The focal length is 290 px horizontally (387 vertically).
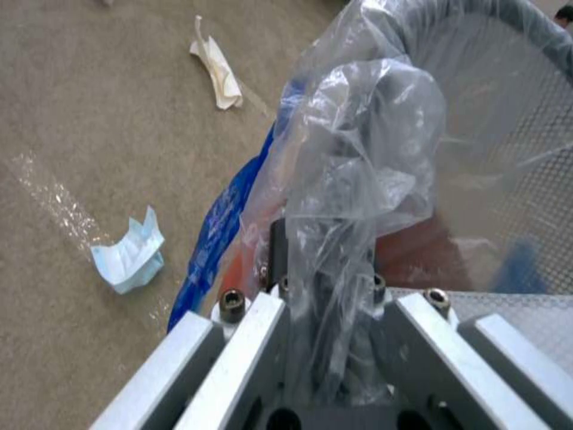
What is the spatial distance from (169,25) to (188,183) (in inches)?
19.90

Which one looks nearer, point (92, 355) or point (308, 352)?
point (308, 352)

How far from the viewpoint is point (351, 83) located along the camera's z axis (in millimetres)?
103

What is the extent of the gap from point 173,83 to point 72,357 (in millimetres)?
541

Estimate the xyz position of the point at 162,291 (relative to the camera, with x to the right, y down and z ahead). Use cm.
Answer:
(-19.9, 9.1, 46.2)

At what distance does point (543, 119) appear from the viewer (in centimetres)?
16.3

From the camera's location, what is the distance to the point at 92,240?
1.498ft

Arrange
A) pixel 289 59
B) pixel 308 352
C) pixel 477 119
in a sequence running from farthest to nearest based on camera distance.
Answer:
pixel 289 59, pixel 477 119, pixel 308 352

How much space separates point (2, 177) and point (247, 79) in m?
0.623

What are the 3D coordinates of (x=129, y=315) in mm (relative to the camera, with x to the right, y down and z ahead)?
(-231, 110, 423)

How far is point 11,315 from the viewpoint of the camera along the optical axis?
0.366 m

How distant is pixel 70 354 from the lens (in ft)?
1.217

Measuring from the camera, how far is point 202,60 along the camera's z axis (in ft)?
2.700

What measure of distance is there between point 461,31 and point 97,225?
52.4 cm

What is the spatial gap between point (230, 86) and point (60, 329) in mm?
573

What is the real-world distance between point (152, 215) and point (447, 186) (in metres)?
0.409

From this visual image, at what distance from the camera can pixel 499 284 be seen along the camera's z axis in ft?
0.722

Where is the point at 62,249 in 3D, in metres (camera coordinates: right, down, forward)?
(-0.336, 0.040, 0.431)

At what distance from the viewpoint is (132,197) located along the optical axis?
52.5 cm

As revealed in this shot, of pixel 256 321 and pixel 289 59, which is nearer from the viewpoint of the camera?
pixel 256 321

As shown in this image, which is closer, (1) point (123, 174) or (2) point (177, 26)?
(1) point (123, 174)

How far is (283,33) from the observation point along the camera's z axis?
4.026 ft

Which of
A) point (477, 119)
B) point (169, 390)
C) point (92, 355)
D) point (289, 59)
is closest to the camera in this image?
point (169, 390)
